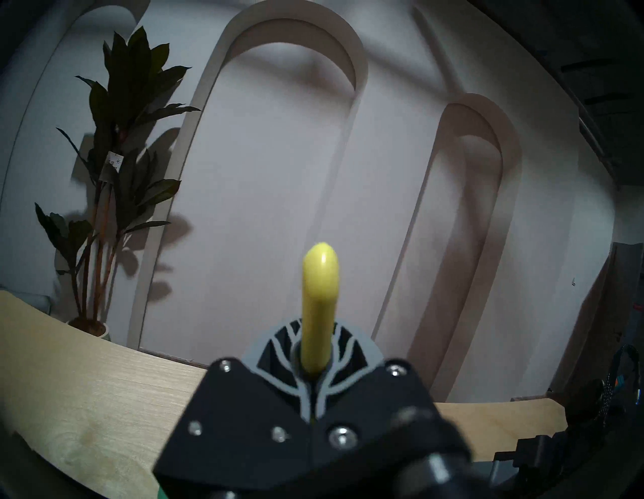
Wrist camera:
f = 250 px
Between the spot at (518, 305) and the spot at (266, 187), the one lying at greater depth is the spot at (518, 305).
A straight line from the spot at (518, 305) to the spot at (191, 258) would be 2.31 m long.
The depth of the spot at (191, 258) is 1.34 m.
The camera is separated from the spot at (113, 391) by 0.21 m.
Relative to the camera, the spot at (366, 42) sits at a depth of 1.22 m.
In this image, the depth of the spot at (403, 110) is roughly 1.31 m.
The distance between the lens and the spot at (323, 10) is 1.17 m.
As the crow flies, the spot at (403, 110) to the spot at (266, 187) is 0.90 m.
